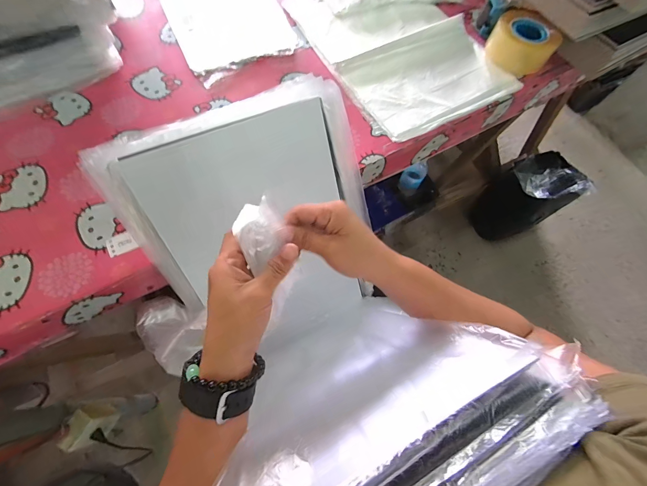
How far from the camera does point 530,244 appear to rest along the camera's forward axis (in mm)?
1399

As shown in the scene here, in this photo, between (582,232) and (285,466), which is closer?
(285,466)

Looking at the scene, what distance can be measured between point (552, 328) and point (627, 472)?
140.1 cm

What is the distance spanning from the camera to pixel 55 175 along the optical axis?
0.468 metres

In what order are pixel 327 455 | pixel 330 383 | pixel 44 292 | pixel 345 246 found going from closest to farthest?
pixel 327 455, pixel 345 246, pixel 330 383, pixel 44 292

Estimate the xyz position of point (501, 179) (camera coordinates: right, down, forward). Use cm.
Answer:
(72.6, -25.8, 122.9)

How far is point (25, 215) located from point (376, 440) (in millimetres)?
562

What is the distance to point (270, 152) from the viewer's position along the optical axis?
15.69 inches

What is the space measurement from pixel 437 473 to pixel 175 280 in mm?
370

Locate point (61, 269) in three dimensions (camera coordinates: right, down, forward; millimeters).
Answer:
(-370, 37, 417)

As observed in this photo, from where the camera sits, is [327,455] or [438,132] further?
[438,132]

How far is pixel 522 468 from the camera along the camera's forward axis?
0.622 ft

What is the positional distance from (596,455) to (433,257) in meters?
1.227

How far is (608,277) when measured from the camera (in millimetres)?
1353

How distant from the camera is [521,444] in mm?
198

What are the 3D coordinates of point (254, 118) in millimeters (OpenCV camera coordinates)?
(-85, -154, 370)

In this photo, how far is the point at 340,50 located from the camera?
625 millimetres

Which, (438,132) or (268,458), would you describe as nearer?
(268,458)

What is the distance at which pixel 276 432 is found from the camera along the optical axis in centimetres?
24.9

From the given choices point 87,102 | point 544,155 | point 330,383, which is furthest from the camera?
point 544,155

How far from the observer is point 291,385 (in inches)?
13.20

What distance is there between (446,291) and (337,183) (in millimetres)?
232

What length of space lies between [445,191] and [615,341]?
36.53 inches
